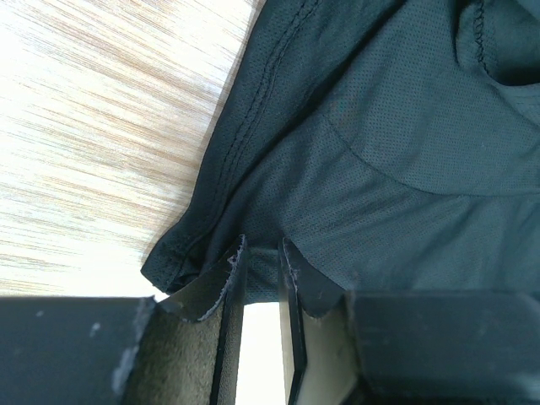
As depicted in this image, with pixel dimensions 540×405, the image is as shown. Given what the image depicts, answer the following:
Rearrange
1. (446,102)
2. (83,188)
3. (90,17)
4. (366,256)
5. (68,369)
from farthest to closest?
(366,256)
(446,102)
(83,188)
(90,17)
(68,369)

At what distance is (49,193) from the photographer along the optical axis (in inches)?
4.47

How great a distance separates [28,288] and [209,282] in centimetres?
8.3

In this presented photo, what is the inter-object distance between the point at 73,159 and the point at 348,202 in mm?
116

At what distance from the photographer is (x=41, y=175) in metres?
0.11

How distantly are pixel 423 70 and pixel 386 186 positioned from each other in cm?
5.5

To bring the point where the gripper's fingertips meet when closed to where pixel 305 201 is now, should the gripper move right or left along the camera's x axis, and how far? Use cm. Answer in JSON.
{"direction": "right", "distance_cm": 1.9}

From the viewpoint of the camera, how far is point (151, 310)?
38mm

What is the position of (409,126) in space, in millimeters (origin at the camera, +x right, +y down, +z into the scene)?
(65, -36, 154)

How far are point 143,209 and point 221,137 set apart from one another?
41 millimetres

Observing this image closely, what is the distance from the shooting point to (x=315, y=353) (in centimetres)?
6.6

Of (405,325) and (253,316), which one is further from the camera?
(253,316)

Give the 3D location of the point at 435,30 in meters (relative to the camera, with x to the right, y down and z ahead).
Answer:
(0.069, -0.073, 0.137)

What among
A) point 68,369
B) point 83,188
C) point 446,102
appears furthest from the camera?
point 446,102

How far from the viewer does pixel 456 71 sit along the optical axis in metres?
0.15

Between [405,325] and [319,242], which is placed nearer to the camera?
[405,325]

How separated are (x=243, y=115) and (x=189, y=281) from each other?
0.07m

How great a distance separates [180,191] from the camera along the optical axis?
131 mm

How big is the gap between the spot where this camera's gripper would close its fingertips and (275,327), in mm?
66

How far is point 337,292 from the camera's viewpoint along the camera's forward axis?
0.285 feet

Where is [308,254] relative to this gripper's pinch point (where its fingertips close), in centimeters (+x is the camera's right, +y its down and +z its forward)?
(2.3, 0.7, 2.0)

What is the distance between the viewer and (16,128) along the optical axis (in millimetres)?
102

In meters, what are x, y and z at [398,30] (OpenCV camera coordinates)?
(0.051, -0.069, 0.130)

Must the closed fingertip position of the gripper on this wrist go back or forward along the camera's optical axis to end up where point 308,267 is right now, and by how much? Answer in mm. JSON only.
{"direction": "back", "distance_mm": 42}

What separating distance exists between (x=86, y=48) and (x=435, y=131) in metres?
0.15

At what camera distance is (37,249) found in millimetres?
121

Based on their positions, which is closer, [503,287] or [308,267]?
[308,267]
